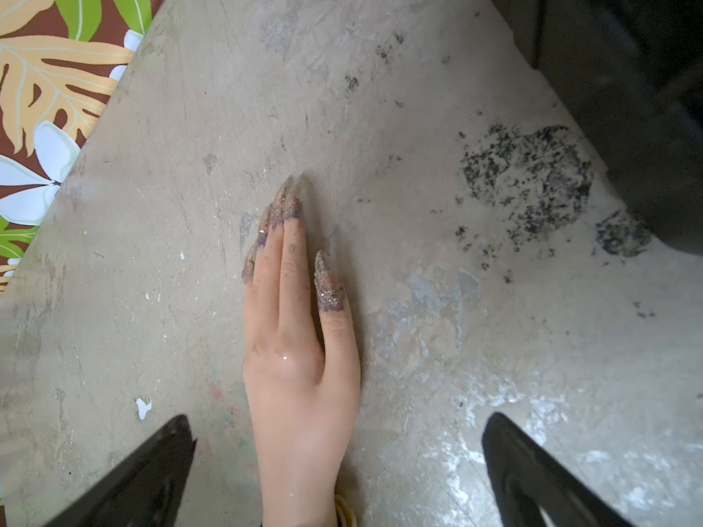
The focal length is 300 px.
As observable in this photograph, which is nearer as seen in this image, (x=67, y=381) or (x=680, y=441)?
(x=680, y=441)

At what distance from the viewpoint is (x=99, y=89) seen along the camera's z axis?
367mm

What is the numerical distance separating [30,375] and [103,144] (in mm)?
399

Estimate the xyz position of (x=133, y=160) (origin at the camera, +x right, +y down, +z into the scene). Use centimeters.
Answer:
(-24.3, -10.7, 31.4)

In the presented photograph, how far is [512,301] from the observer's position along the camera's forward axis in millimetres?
151

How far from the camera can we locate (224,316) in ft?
0.806

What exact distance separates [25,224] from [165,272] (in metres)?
0.440

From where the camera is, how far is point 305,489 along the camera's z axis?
0.522ft

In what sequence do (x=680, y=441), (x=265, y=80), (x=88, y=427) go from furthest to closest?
(x=88, y=427) > (x=265, y=80) > (x=680, y=441)

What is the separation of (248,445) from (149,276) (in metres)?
0.190

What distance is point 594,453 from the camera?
0.450 feet

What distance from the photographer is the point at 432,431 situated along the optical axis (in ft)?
0.552

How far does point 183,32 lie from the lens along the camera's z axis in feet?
0.897

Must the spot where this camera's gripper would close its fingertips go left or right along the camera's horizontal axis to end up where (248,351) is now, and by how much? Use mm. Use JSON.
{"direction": "left", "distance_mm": 61}

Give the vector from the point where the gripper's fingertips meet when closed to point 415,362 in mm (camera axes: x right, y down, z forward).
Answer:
(41, 3, 77)

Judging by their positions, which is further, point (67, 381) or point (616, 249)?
point (67, 381)

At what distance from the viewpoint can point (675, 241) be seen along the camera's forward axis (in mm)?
116

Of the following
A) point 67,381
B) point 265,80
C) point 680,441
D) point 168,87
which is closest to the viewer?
point 680,441

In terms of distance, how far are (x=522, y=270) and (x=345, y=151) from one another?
0.397 feet

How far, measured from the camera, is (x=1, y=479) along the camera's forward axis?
530mm

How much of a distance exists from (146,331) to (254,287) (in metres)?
0.190

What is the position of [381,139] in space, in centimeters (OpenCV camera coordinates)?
(1.8, -7.1, 18.2)

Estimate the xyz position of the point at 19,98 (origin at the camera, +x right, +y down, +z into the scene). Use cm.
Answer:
(-40.2, -18.6, 33.3)

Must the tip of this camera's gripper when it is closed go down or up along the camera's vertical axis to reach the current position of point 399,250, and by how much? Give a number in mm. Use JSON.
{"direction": "up", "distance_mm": 57}

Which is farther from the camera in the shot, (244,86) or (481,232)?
(244,86)

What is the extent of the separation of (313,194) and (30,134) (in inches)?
17.84

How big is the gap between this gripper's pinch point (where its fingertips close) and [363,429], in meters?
0.104
